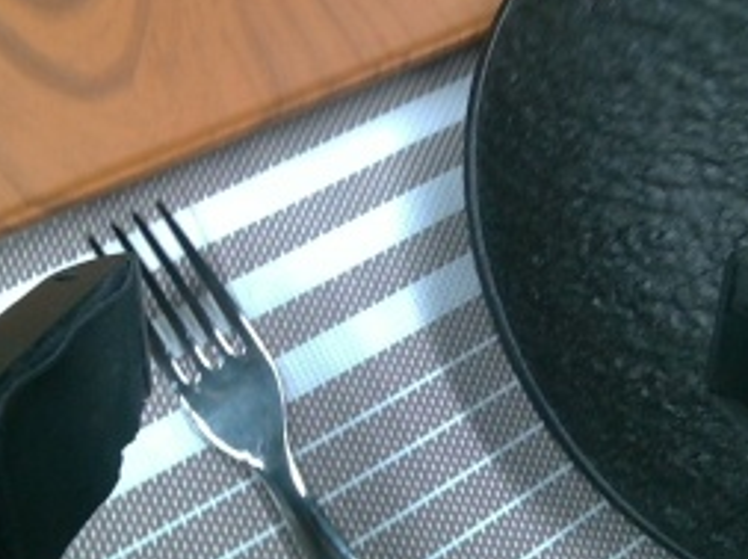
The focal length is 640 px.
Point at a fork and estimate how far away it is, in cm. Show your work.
Location: (223, 371)
Endpoints: (203, 433), (280, 388)
Apparent span = √((280 - 203)² + (433 - 388)²) = 89 px
True span ≈ 2.1 cm
Distance from the camera = focal length × true span / apparent span = 640 × 2.1 / 89 = 15.1 cm
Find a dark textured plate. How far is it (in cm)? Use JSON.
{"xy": [734, 90], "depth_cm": 19.0}
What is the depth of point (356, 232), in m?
0.172
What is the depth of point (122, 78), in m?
0.168
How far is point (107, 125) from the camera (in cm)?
16.5
